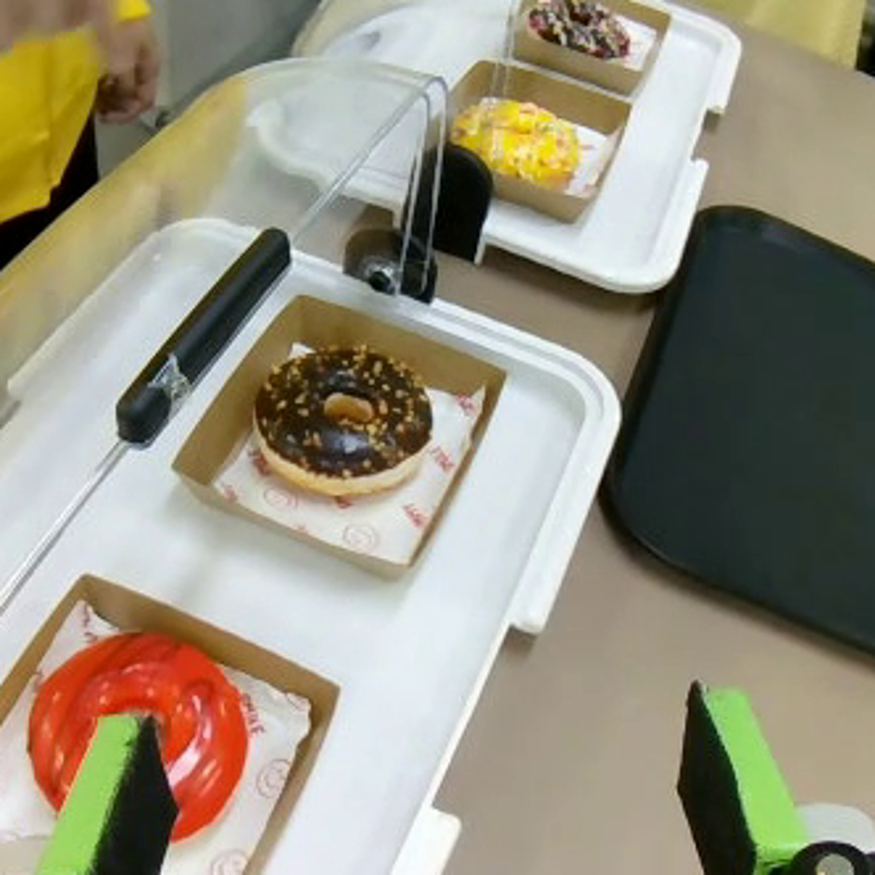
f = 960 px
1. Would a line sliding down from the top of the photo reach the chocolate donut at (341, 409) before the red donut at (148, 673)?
yes
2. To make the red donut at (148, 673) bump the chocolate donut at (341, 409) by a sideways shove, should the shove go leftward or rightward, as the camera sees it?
rightward
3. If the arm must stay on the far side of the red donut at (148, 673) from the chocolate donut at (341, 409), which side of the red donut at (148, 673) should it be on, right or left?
left
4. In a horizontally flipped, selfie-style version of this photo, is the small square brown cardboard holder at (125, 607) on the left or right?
right
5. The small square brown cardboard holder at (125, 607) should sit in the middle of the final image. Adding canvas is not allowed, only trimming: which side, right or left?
right
